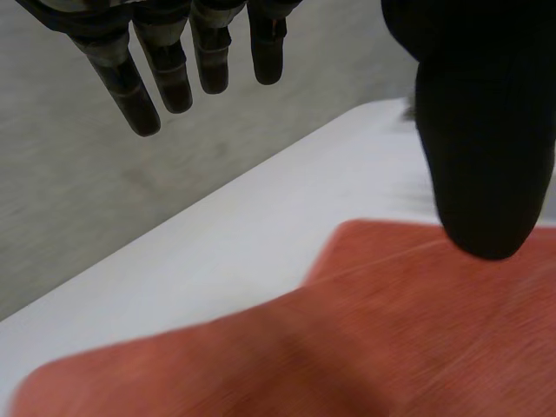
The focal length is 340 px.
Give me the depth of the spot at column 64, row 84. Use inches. Its depth is about 22 inches.
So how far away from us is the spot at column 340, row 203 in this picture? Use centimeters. It's roughly 45 centimeters from the lens.
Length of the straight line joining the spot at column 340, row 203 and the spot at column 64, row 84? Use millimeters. Roughly 490 millimeters.
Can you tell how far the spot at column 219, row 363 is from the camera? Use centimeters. Maybe 27 centimeters.
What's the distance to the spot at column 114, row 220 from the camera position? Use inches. That's 25 inches.
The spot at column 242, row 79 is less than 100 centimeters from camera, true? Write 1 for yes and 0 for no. 1
